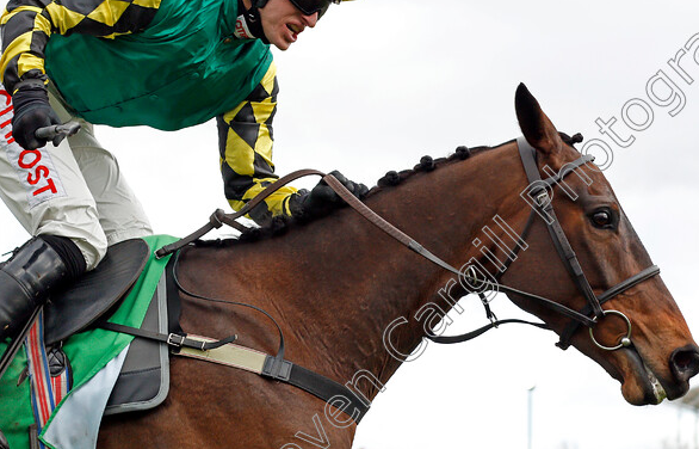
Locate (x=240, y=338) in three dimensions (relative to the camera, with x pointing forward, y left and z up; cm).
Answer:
(408, 41, -43)

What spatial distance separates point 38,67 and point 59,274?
2.47 ft

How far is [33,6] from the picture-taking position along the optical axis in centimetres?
414

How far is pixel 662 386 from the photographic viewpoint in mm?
4187

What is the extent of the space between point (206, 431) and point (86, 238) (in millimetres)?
871

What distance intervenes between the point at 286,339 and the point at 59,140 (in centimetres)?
111

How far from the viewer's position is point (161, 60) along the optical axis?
4.48m

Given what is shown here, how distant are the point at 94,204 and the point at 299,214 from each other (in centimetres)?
80

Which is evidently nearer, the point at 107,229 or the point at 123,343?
the point at 123,343

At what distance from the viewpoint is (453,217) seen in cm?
437

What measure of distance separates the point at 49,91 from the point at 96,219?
677 millimetres

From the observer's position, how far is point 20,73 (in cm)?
396

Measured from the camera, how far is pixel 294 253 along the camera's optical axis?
4348 mm

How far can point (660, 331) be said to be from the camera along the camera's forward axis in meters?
4.22

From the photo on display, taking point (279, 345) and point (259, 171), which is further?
point (259, 171)

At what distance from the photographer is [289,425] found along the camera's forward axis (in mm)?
3916

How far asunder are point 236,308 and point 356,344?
484 mm

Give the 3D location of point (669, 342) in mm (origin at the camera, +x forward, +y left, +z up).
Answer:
(4204, -1254, -460)

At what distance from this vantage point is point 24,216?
433 centimetres

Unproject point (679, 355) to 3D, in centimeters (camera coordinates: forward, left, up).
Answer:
(421, -129, -51)
